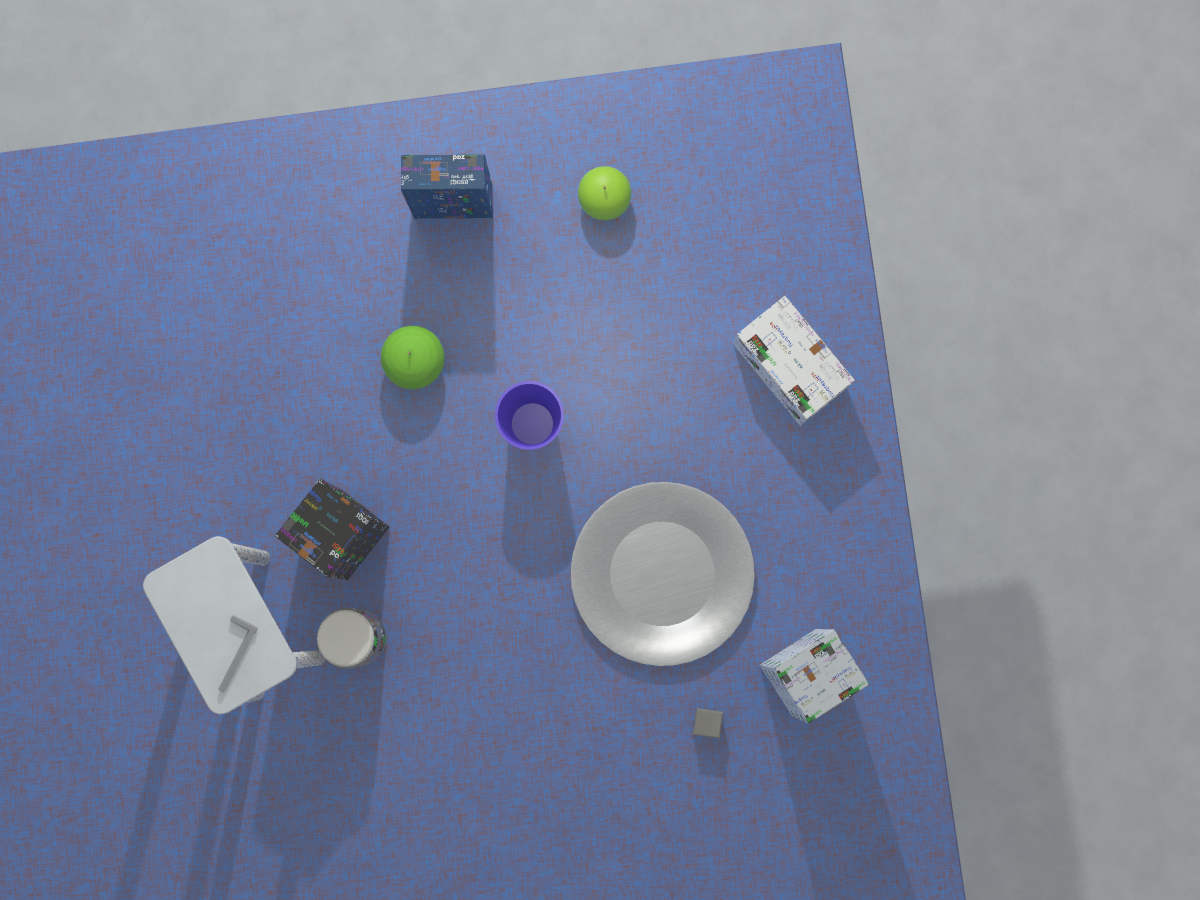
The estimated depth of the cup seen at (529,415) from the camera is 2.42 m.
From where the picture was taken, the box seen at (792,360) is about 2.35 m away.
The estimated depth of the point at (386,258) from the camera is 2.44 m.
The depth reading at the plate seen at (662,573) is 2.41 m.
